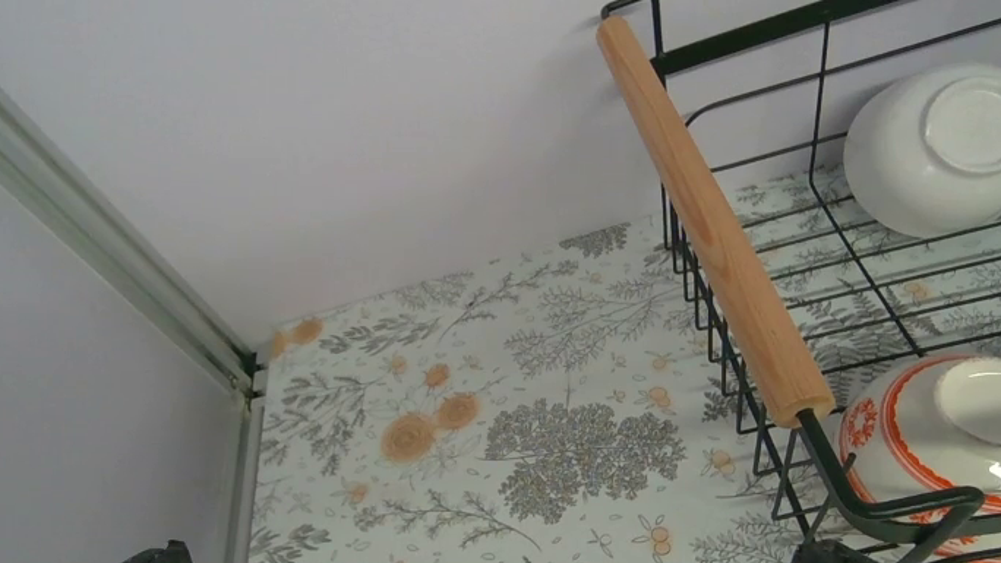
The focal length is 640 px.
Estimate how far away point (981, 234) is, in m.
0.424
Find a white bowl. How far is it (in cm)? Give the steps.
Pixel: (950, 135)
Edges: (923, 72), (975, 226)
Size in the image = √((975 − 923)² + (226 − 72)²) = 163 px
Actual size ≈ 10.1 cm
Distance from the camera = focal length × actual size ÷ size in the image = 640 × 10.1 ÷ 163 = 39.7 cm
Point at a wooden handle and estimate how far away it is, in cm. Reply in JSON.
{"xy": [795, 391], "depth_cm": 19.1}
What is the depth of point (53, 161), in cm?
39.8
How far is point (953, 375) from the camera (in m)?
0.289
